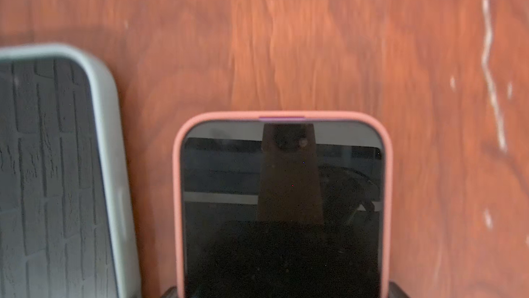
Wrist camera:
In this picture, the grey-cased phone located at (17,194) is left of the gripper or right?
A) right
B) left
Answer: B
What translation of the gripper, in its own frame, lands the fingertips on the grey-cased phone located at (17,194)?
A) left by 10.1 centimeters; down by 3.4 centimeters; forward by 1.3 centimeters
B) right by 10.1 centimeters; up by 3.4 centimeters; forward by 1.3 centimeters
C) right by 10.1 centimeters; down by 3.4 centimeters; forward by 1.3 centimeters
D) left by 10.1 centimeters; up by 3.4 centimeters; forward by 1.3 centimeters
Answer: D
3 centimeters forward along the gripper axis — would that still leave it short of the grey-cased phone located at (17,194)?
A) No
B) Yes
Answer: A
